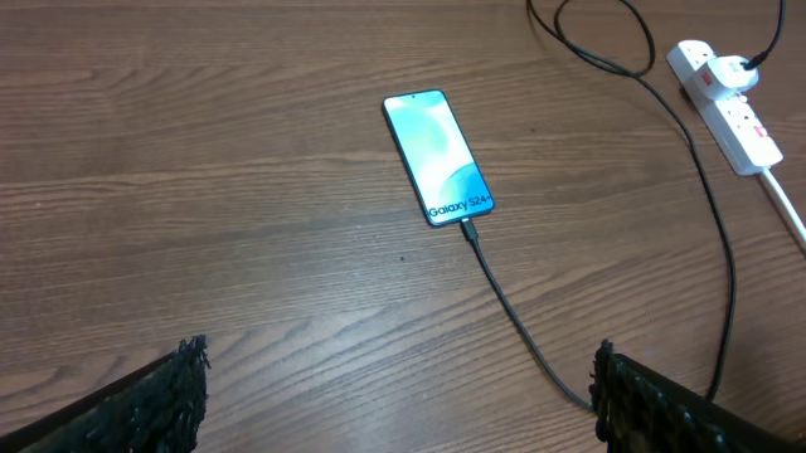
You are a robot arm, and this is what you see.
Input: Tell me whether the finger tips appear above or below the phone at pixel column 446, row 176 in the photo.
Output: Below
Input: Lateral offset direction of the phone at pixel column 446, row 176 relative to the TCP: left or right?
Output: Right
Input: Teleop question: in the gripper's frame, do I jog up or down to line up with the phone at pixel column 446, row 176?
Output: Down
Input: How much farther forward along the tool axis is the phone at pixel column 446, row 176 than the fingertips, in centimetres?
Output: About 33.7 centimetres
